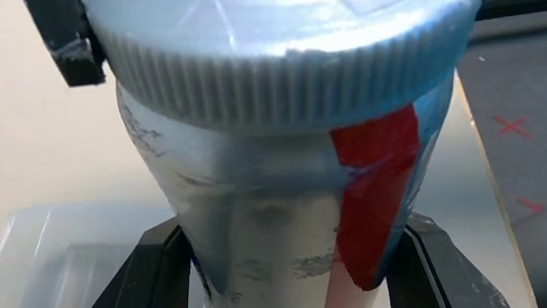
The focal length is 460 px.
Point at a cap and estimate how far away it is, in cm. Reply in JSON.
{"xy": [231, 30], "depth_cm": 5.6}
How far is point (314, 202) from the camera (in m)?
0.075
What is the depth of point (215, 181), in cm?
7.4
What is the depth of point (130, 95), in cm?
7.0
